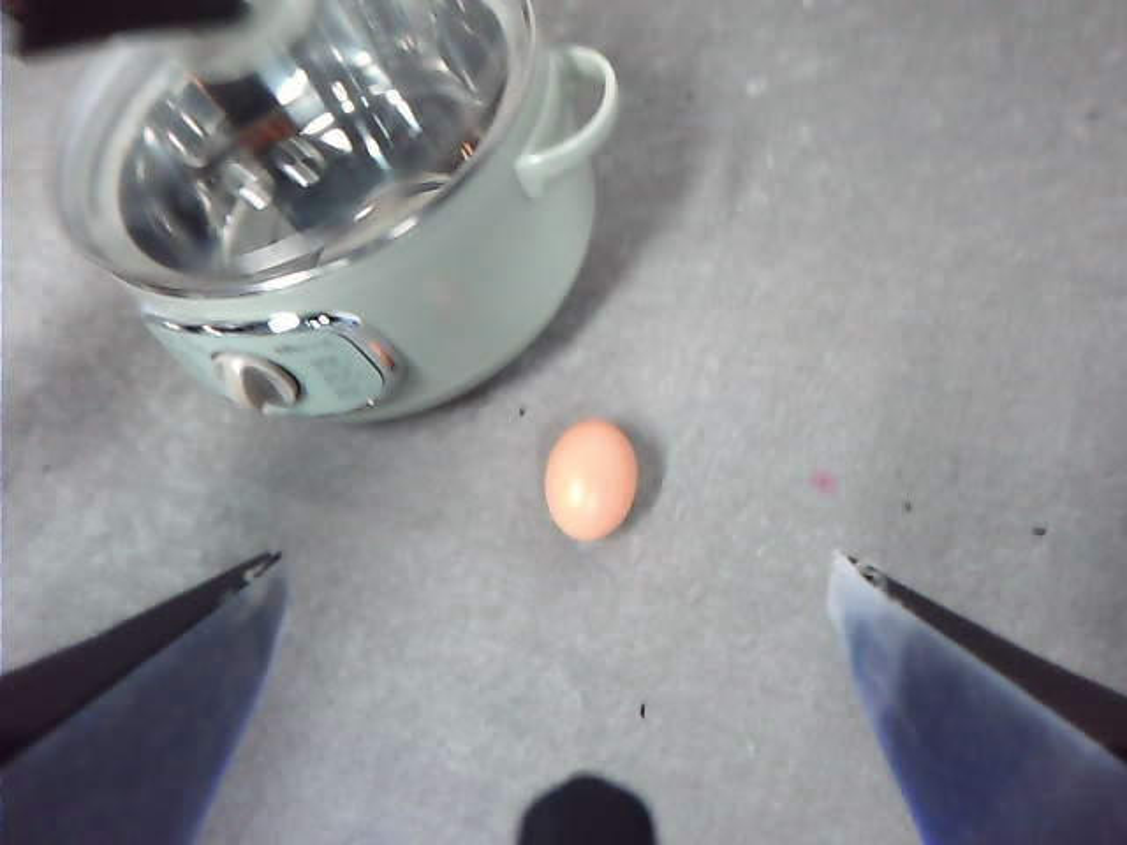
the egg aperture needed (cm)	4.4
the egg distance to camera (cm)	36.0
